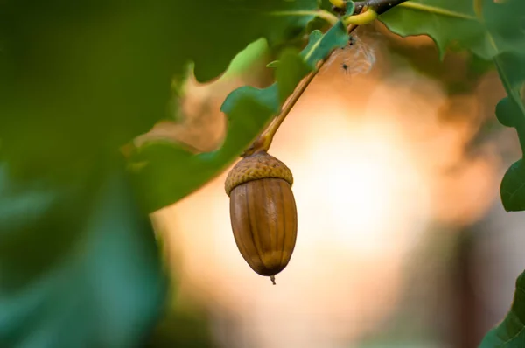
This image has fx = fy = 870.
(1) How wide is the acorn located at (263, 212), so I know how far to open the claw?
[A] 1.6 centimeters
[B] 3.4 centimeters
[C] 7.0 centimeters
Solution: [A]
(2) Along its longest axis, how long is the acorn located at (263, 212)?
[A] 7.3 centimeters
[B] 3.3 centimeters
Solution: [B]
